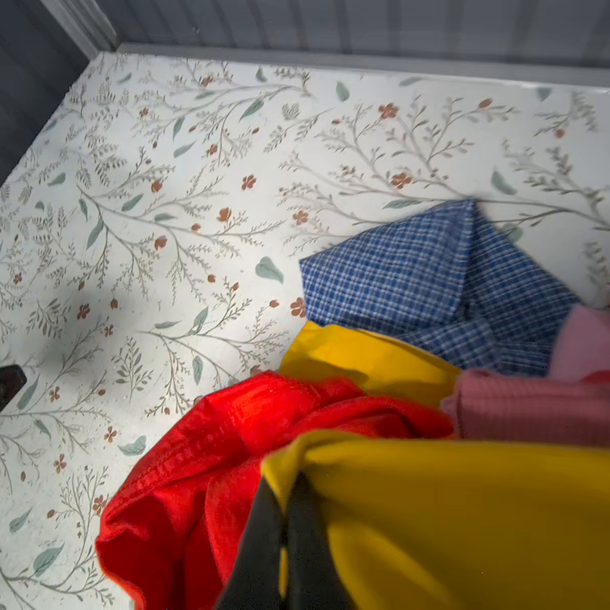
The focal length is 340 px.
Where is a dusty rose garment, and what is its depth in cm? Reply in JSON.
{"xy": [592, 346], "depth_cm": 17.8}
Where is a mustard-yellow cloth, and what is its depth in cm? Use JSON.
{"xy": [392, 369], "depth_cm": 18.7}
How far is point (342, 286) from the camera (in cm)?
23.7
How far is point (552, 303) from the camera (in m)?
0.22
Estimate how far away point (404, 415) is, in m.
0.17
